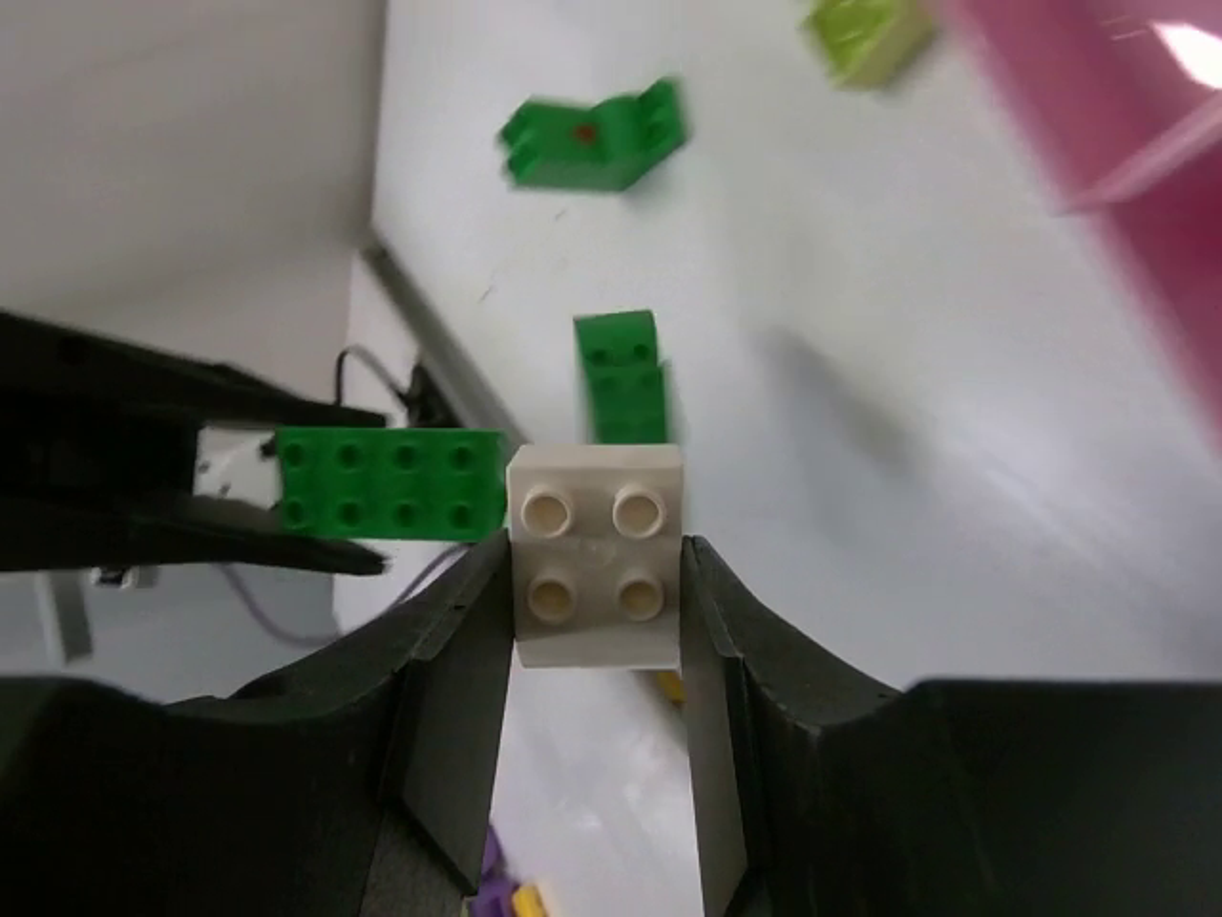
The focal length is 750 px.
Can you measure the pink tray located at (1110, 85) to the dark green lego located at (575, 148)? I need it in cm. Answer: They're about 23.2 centimeters apart.
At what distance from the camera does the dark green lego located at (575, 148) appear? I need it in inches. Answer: That's 14.5 inches.
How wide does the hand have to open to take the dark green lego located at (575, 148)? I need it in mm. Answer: Just about 40 millimeters.
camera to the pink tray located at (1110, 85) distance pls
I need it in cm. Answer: About 21.0 centimeters from the camera.
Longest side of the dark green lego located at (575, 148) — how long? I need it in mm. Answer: Roughly 88 millimeters at its longest.
